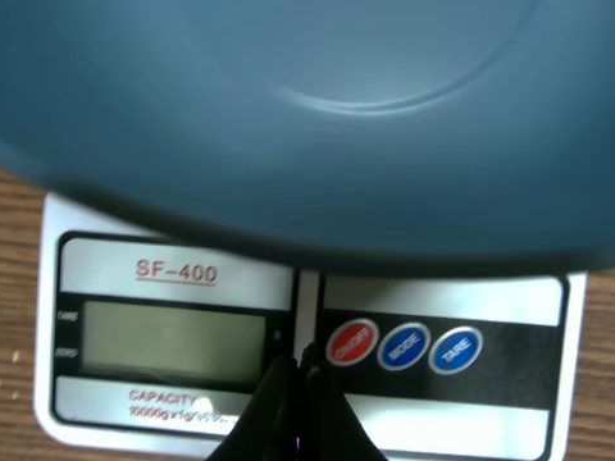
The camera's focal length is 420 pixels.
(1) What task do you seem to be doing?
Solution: Operating a kitchen scale
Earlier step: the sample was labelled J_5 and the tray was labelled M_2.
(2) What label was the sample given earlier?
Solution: J_5
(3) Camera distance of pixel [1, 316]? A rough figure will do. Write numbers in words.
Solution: one hundred thirty-four millimetres
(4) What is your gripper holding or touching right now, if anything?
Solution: The dark gripper tips look closed and don't appear to be holding anything.
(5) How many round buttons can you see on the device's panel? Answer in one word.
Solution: Three
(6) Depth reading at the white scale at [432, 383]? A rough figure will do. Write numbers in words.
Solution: one hundred fourteen millimetres
